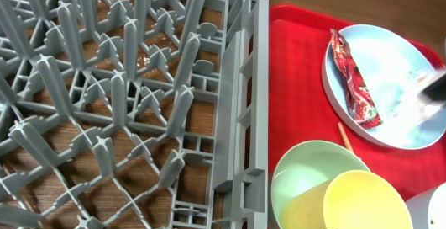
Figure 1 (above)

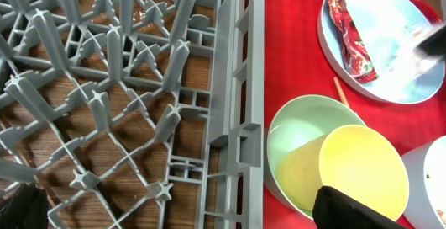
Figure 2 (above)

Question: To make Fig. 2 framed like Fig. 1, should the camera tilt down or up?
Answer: up

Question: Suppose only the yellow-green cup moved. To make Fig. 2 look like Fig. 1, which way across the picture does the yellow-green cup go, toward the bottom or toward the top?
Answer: toward the bottom

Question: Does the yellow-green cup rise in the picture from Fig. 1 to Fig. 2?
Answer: yes

